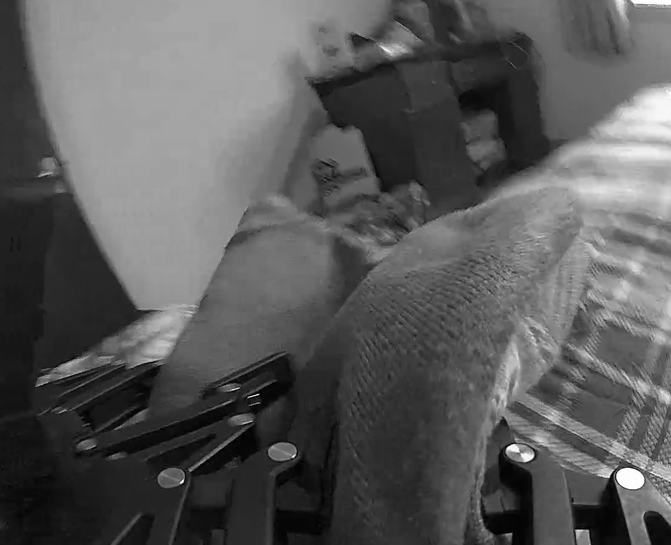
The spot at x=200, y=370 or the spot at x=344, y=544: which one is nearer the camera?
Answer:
spot at x=344, y=544
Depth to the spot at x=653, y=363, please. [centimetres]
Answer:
14.7
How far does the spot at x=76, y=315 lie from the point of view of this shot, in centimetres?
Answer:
124.1
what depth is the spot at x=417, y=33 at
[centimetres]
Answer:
168.0
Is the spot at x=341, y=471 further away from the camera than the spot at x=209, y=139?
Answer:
no
